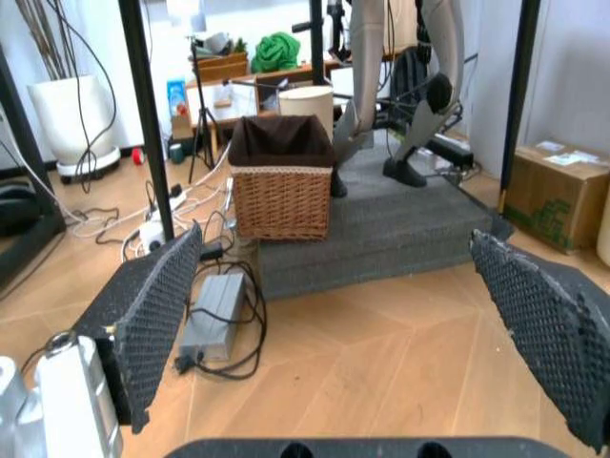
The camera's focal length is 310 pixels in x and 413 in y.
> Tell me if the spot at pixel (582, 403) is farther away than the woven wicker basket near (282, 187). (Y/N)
N
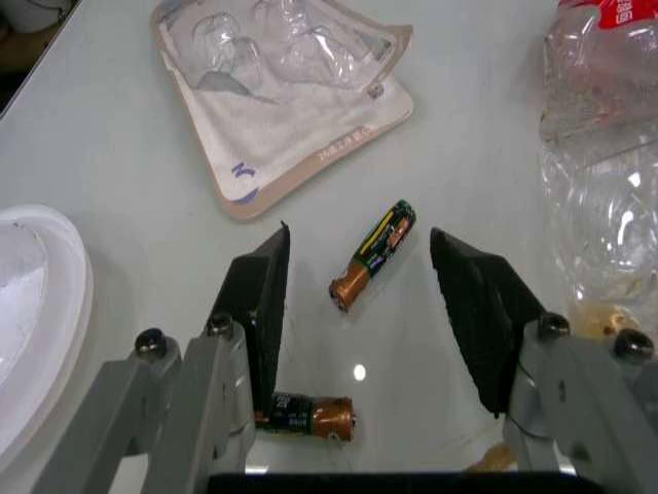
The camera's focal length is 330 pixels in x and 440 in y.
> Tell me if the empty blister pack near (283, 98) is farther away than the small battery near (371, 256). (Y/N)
Y
